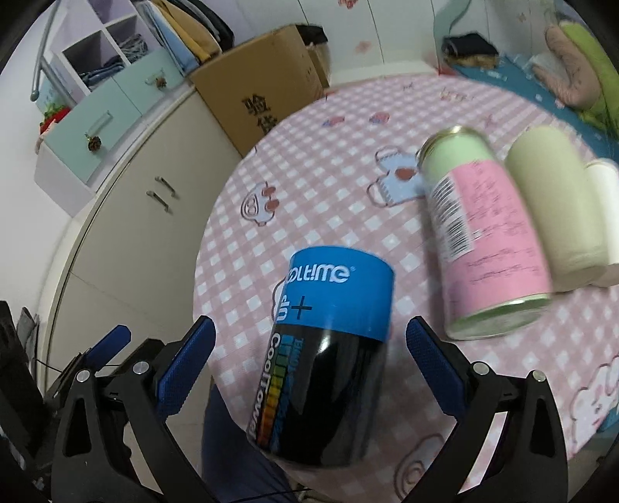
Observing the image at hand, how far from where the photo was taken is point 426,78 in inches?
11.68

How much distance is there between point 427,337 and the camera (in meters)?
0.089

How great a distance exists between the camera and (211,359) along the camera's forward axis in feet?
0.587

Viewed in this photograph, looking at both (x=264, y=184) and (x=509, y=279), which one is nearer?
(x=509, y=279)

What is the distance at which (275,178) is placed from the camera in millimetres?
270

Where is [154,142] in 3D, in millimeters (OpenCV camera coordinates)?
(-530, -377, 634)

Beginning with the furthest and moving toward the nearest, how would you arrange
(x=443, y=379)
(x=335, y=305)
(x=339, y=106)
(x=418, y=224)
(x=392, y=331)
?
(x=339, y=106), (x=418, y=224), (x=392, y=331), (x=335, y=305), (x=443, y=379)

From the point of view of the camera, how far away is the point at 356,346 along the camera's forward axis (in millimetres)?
92

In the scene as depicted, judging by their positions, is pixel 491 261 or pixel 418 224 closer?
pixel 491 261

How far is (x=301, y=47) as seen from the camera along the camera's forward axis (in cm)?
76.2

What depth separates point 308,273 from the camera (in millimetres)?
107

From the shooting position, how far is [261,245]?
224 millimetres

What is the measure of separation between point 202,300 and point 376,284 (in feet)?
0.575

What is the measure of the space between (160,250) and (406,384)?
0.776 meters

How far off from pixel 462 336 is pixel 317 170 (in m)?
0.213

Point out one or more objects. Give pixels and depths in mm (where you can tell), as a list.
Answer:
- blue-and-black cup [329,360]: 88 mm
- beige cylinder [553,201]
- green-and-pink can [483,240]: 91 mm
- pink checked tablecloth [329,193]: 228 mm
- white cylinder [607,216]

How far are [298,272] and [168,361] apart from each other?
0.070 metres

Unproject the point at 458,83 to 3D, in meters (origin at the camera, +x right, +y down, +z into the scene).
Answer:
(0.253, -0.283, 0.266)
